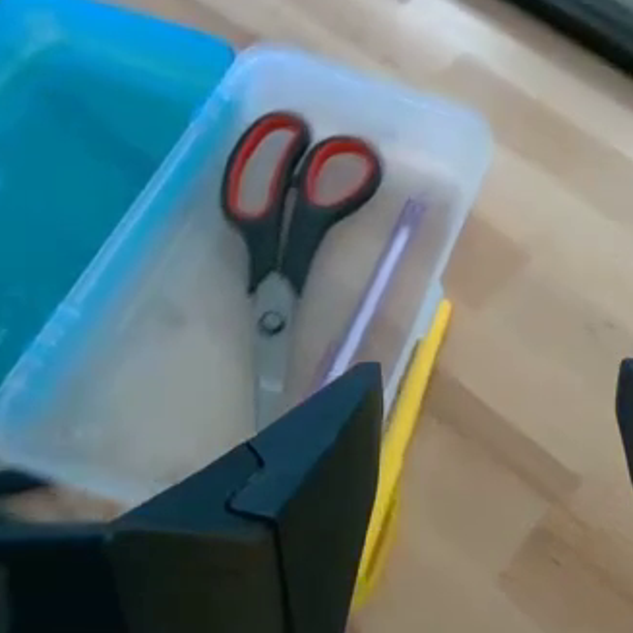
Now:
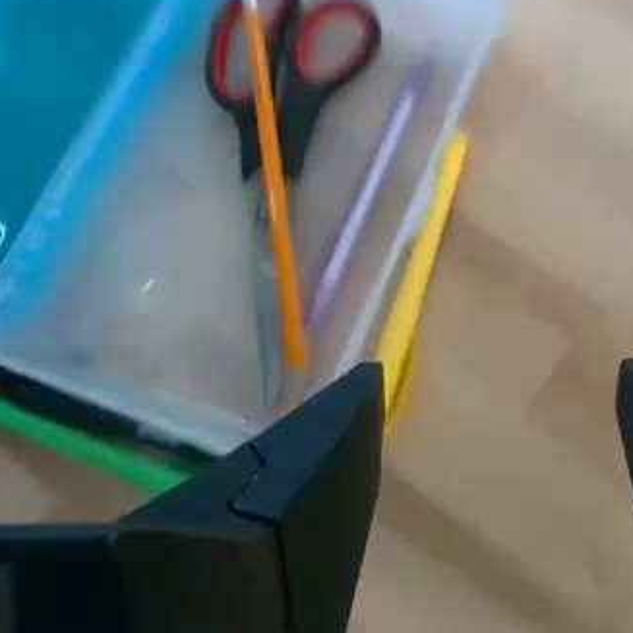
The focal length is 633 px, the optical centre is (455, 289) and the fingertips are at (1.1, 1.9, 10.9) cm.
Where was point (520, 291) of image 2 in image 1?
[498, 455]
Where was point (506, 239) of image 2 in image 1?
[486, 399]
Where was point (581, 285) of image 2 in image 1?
[555, 452]
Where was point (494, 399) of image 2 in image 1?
[468, 566]
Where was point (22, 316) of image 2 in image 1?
[33, 414]
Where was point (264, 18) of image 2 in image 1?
[278, 153]
